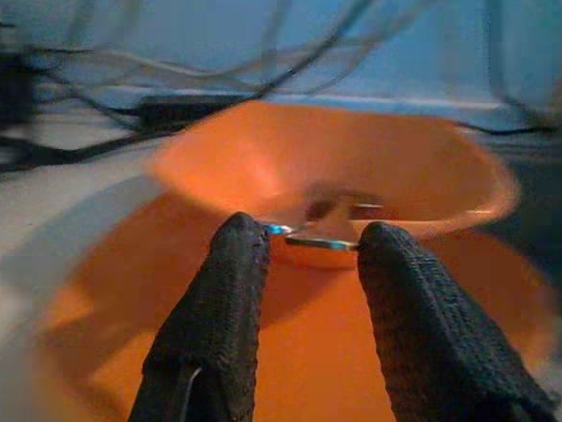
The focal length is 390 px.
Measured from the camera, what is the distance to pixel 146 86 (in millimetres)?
488

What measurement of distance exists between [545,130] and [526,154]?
0.080 metres

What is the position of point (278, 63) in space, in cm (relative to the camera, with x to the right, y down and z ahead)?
(-0.4, -18.0, 47.0)

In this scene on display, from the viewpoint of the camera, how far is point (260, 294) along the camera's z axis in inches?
2.97

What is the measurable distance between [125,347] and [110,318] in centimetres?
1.9

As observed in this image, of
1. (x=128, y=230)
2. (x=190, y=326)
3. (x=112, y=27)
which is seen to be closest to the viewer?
(x=190, y=326)

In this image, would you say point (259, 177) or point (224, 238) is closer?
point (224, 238)

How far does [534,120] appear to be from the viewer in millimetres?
492

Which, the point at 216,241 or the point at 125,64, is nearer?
the point at 216,241

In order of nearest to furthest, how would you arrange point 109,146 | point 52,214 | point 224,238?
point 224,238, point 52,214, point 109,146

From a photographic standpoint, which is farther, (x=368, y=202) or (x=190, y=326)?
(x=368, y=202)

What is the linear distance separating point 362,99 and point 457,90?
123 mm

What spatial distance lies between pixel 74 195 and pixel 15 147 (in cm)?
10.8

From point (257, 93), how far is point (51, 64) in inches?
10.24

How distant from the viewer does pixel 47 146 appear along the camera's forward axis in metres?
0.363

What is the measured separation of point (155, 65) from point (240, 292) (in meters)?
0.478

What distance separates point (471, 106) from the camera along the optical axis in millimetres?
491

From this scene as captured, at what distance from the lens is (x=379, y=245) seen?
8.8 cm

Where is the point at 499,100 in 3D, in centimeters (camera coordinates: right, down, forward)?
(28.3, -14.3, 49.6)

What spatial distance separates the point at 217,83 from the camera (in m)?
0.484

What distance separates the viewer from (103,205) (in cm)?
29.2

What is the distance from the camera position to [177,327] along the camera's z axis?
0.207ft

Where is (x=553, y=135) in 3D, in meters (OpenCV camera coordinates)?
(0.336, -0.093, 0.471)
